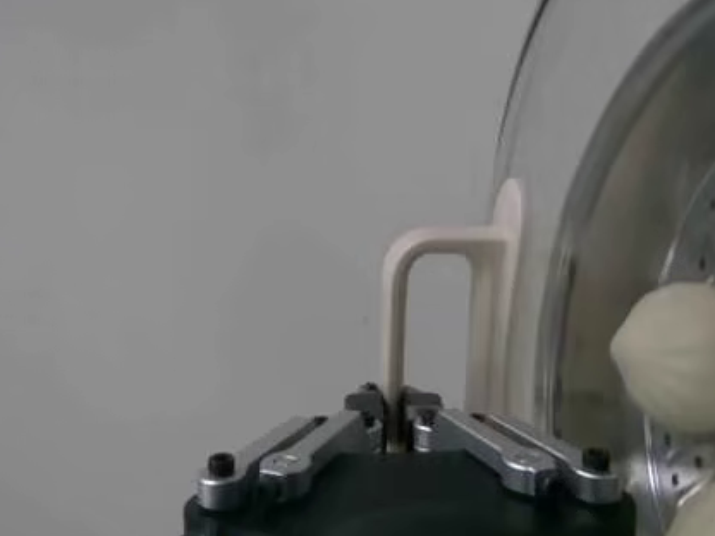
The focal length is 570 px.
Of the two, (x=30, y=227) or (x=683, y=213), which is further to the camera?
(x=30, y=227)

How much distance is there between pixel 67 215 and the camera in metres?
0.536

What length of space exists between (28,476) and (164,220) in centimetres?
30.5

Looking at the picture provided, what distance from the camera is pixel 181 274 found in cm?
54.7

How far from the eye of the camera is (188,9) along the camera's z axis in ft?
1.666

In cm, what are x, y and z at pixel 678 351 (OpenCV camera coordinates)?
(15.8, 4.1, 27.5)

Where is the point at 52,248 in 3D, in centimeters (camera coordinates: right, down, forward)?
(-29.3, -1.9, 54.1)

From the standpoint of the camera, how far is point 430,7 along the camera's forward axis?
0.508 meters

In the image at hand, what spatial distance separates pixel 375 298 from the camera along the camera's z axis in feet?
1.810

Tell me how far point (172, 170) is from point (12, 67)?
169mm

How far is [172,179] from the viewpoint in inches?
20.97

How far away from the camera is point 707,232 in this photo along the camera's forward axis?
1.014ft

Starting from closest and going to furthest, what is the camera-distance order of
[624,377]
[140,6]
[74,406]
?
[624,377]
[140,6]
[74,406]

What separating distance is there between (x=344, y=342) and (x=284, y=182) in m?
0.166

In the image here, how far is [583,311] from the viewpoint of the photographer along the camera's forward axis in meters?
0.356

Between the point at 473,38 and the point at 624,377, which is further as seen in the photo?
the point at 473,38

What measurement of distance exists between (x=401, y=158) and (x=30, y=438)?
1.532 ft
